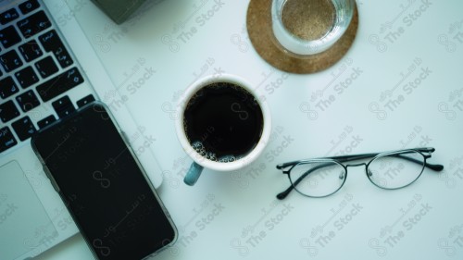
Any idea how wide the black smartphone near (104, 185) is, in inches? around 2.9 inches
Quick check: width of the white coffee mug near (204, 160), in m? around 0.074 meters
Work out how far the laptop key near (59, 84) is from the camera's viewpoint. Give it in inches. around 21.9 inches
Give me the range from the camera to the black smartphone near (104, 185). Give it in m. around 0.563 meters
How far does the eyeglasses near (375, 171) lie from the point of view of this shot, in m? around 0.597 meters
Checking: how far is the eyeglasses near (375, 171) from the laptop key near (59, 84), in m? around 0.295 meters
